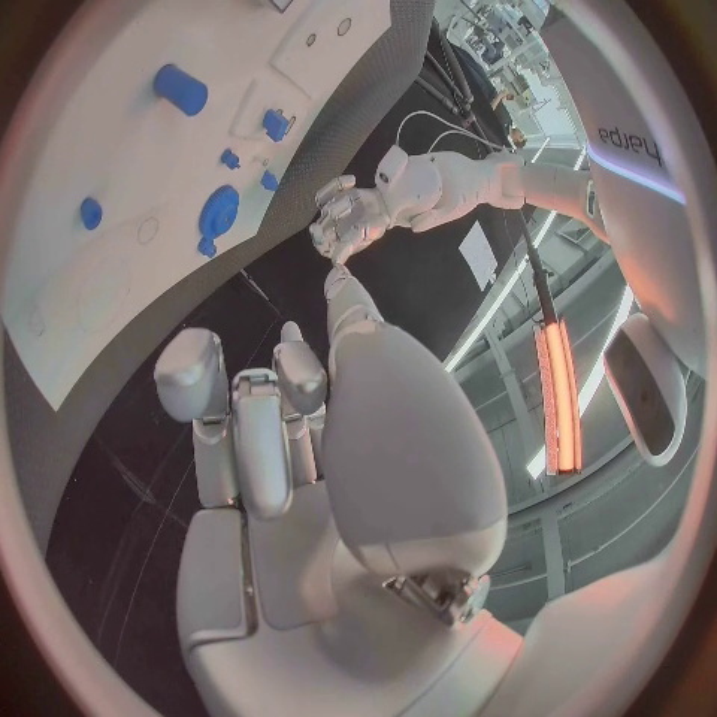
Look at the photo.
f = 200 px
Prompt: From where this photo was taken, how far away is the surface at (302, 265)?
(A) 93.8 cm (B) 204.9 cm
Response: (A) 93.8 cm

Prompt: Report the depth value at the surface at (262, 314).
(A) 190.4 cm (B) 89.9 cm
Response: (B) 89.9 cm

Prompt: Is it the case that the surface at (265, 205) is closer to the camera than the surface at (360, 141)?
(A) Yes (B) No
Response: (A) Yes

